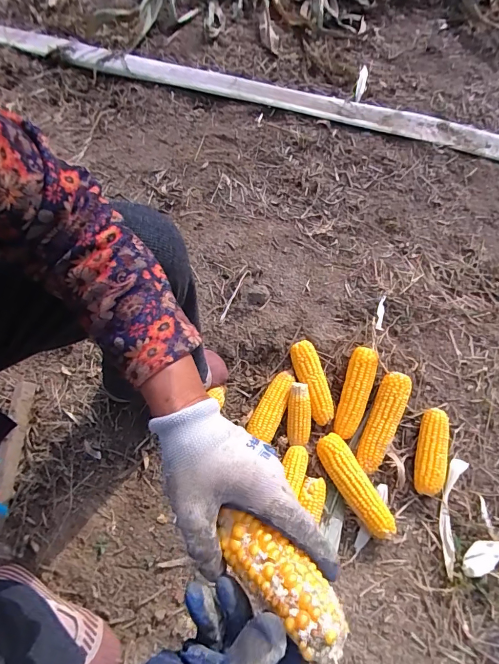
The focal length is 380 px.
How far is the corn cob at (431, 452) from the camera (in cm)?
71.2
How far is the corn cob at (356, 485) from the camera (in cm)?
68.4
